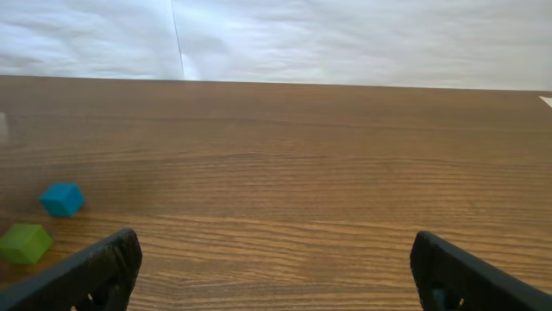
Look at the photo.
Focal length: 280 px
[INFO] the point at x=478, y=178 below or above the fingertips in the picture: above
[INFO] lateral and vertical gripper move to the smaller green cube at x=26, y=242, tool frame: left 23.1cm; down 11.6cm
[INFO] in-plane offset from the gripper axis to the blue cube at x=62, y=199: left 23.2cm; down 10.8cm
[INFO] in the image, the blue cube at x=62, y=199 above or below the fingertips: above
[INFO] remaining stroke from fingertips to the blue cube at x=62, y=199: 16.8cm
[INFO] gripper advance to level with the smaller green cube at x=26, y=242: 11.3cm
